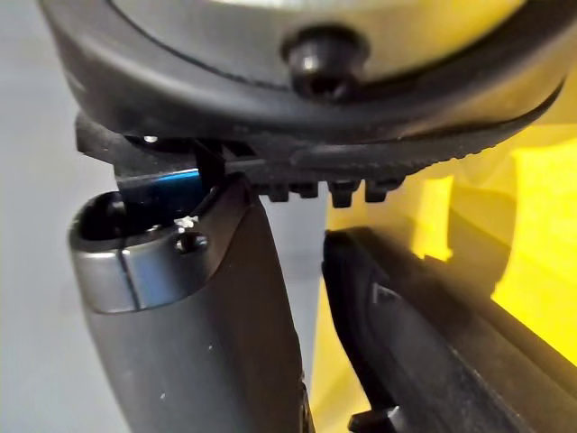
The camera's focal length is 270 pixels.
How far does the point at (x=560, y=333) lie from the point of view of this shot? (Unit: centimeters)
About 10.1 centimetres.
Is it the case that the point at (x=379, y=178) is closer to the camera than the point at (x=192, y=183)?
no
Looking at this photo, what's the depth of the point at (x=479, y=147)? (Unit: centimeters)
The camera is 6.6 centimetres from the point at (x=479, y=147).
depth of the point at (x=121, y=192)
(Unit: centimeters)
Roughly 6.1 centimetres from the viewpoint.
Does the point at (x=521, y=248) lie farther from the camera than the point at (x=308, y=159)?
yes
